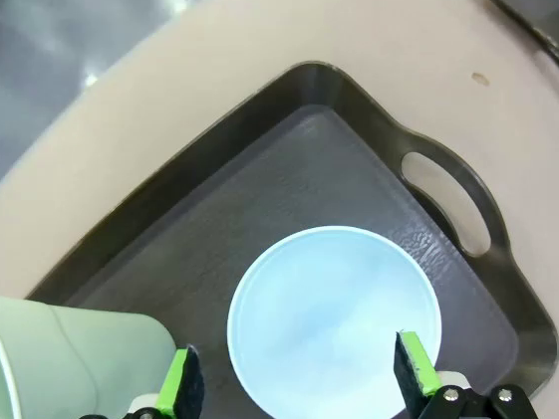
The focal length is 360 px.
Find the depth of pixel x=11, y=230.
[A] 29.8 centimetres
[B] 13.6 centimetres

[A] 29.8 centimetres

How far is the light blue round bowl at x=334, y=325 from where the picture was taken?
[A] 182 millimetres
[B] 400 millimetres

[A] 182 millimetres

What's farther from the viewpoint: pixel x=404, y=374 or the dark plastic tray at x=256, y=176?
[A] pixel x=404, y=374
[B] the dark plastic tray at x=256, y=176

[B] the dark plastic tray at x=256, y=176

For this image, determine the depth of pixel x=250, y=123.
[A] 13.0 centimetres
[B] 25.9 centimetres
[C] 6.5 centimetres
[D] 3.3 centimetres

[B] 25.9 centimetres

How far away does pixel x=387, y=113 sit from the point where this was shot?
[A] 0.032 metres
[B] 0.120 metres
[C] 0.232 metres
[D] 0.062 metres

[C] 0.232 metres

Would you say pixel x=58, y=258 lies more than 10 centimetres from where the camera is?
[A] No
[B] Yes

[B] Yes

